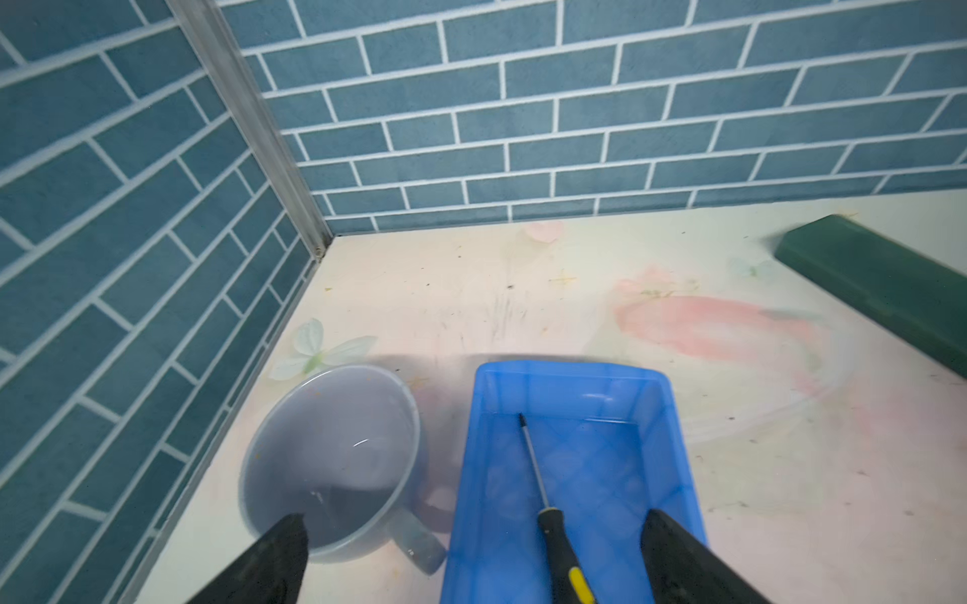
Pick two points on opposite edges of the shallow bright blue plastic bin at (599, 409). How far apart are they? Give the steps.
Real size ≈ 13.1 cm
Edges: (460, 482), (692, 482)
Size in the image = 692 − 460 = 232 px
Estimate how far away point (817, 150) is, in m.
0.410
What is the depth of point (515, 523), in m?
0.236
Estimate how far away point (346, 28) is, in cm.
36.6
